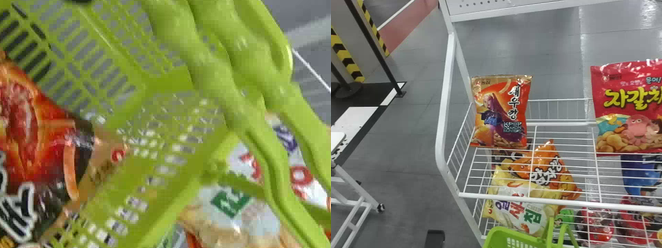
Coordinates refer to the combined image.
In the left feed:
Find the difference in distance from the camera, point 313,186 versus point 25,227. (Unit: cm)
12.8 cm.
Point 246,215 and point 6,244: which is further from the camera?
Point 246,215.
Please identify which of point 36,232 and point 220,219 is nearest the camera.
Point 36,232.
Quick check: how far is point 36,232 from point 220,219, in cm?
19.7 cm.
